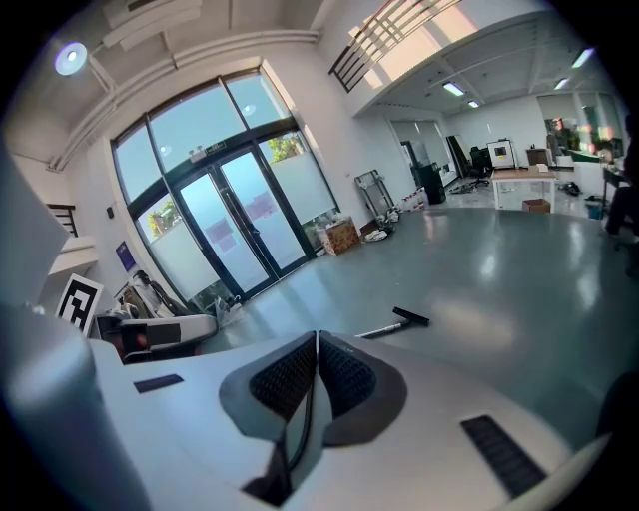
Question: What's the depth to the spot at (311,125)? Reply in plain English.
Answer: About 7.3 feet.

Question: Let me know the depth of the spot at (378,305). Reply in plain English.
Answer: Maybe 3.9 feet.

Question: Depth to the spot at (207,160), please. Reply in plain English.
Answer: Depth: 6.3 feet.

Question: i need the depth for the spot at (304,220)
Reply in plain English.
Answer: The depth is 9.2 feet.

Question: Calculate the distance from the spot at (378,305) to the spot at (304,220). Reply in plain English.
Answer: Looks like 6.9 feet.

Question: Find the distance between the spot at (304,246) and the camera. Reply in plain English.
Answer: Roughly 9.3 feet.

